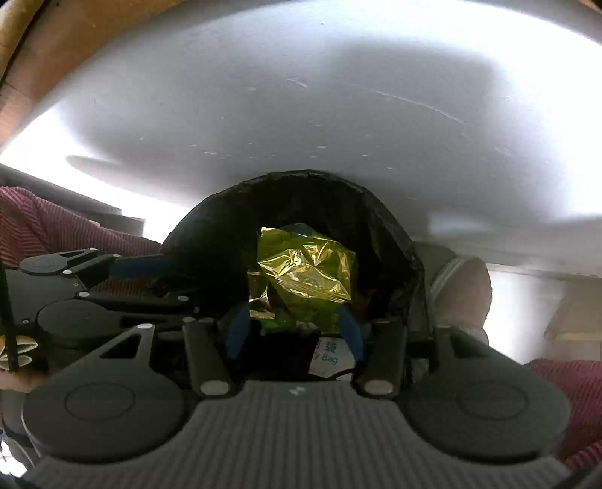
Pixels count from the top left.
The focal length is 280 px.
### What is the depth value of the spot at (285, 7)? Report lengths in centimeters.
8.5 centimetres

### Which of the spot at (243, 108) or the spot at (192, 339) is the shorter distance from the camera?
The spot at (192, 339)

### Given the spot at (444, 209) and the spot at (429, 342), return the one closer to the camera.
The spot at (429, 342)

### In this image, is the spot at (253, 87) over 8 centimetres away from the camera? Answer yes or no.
Yes

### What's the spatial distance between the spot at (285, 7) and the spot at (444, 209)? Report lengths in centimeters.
24.2 centimetres

